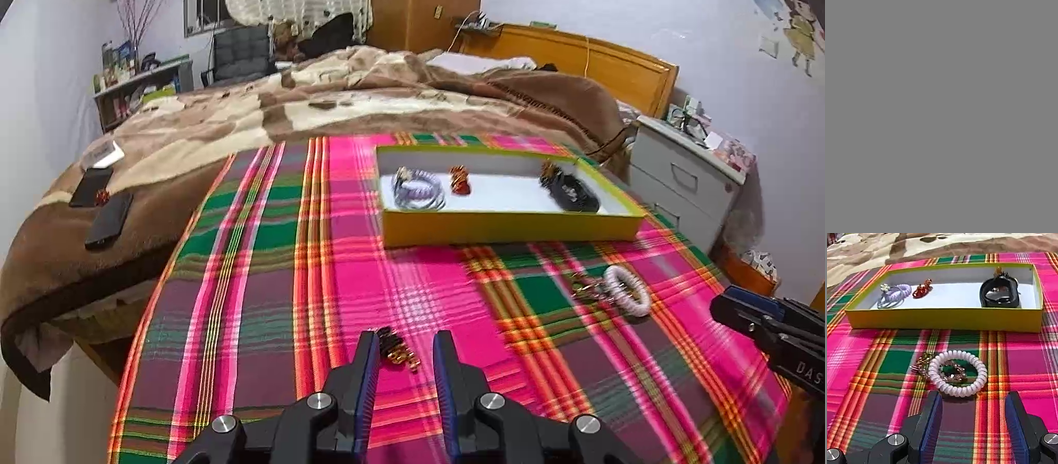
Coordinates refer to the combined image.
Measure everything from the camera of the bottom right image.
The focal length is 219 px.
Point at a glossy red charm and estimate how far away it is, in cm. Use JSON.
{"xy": [922, 289], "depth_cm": 35.6}
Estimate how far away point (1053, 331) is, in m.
0.256
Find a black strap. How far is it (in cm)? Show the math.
Location: (1000, 294)
Edge pixels: (979, 290), (1017, 290)
Apparent span = 1017 − 979 = 38 px
Physical span ≈ 5.3 cm
Depth = focal length × physical span ÷ apparent span = 219 × 5.3 ÷ 38 = 30.5 cm
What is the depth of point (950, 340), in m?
0.261
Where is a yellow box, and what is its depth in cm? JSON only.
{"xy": [945, 319], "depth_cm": 26.5}
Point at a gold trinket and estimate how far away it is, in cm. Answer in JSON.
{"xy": [922, 360], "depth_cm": 23.8}
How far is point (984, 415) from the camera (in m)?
0.180
